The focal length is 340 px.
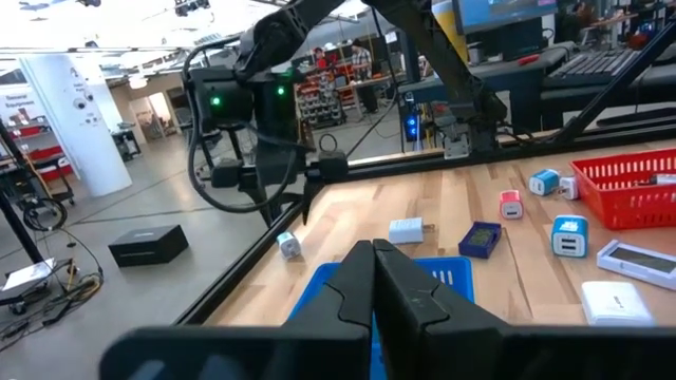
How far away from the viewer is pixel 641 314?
9.87 inches

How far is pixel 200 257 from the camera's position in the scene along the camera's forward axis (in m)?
2.583

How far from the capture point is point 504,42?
3.813 feet

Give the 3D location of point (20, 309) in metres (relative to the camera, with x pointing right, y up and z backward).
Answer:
(-2.344, -0.853, -2.478)

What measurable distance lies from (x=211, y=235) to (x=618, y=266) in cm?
296.2

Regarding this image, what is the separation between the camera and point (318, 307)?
63 mm

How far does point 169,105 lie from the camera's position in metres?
5.029

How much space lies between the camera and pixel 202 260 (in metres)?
2.533

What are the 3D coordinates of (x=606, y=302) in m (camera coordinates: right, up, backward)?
(0.210, -0.087, -0.268)

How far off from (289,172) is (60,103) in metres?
5.217

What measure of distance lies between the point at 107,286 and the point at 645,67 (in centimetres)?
309.5

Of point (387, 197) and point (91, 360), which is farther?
point (91, 360)

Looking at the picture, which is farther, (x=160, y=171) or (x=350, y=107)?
(x=160, y=171)

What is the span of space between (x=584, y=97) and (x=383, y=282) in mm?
1004

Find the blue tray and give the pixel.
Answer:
[444, 277]

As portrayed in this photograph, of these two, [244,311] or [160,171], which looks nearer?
[244,311]

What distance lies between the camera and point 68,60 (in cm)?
420.8

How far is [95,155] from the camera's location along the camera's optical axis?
14.727 feet
